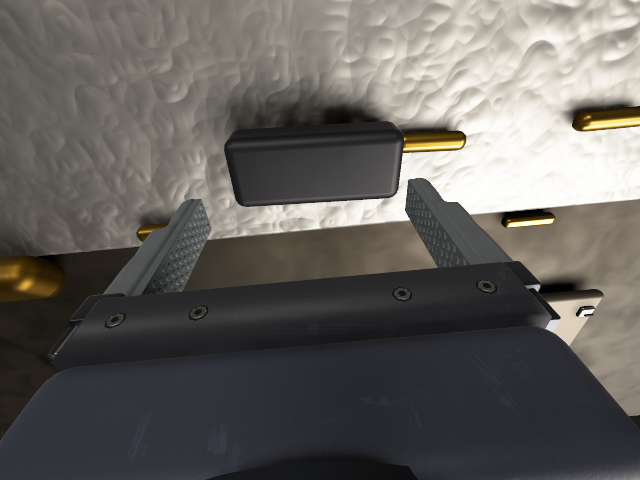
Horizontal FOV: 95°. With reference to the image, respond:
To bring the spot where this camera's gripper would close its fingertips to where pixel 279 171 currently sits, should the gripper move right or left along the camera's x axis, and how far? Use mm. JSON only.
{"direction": "left", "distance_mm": 19}

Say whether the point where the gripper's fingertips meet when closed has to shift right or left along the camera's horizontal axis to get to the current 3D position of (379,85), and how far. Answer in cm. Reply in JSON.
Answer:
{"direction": "right", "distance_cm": 4.8}

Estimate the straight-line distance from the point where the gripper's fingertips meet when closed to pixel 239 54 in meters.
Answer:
0.11

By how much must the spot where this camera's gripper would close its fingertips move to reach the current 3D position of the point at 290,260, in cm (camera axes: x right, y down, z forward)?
(-2.3, 4.1, 14.0)

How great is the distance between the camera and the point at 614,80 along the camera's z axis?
20.5cm

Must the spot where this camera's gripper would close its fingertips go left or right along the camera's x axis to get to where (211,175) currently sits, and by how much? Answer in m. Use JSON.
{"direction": "left", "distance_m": 0.078}

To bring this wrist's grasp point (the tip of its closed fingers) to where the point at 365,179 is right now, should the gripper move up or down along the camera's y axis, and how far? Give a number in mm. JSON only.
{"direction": "up", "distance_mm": 22}

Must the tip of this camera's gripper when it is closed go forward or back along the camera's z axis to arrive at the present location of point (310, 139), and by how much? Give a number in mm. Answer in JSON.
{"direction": "forward", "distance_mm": 24}

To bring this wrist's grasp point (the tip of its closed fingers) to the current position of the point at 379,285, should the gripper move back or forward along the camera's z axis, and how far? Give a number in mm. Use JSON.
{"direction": "back", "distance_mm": 88}

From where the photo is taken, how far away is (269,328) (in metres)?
0.07

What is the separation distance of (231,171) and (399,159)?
113 millimetres

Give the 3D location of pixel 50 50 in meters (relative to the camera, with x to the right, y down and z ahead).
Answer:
(-0.166, -0.116, 0.179)

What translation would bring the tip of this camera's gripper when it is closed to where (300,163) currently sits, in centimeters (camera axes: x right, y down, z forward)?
(-0.5, -3.1, 3.0)

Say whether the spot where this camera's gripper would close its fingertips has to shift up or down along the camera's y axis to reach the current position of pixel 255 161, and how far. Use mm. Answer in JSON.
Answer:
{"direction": "up", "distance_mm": 32}

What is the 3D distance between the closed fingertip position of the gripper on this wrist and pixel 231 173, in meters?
0.07

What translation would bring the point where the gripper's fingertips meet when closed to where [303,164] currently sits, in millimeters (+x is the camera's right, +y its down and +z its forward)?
(-3, -30, 31)

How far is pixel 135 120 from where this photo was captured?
205 millimetres

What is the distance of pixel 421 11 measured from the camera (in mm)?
177

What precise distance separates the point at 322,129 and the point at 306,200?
0.05m

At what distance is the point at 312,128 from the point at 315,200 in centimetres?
4.9
